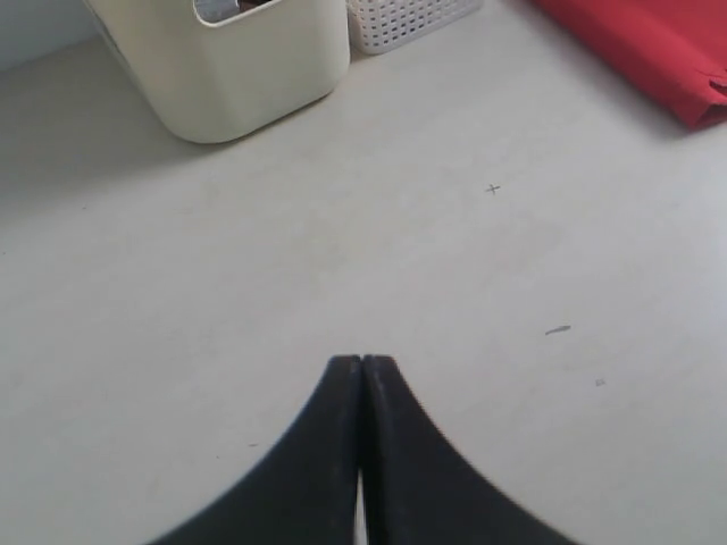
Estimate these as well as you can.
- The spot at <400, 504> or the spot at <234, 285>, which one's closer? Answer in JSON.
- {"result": "spot at <400, 504>"}
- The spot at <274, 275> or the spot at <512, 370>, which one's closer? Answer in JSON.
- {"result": "spot at <512, 370>"}
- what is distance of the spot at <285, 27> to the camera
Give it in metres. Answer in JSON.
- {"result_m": 0.367}
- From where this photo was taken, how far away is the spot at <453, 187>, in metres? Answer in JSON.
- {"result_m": 0.358}
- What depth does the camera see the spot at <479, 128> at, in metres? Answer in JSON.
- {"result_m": 0.390}
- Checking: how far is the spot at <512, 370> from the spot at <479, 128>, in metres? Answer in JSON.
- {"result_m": 0.183}
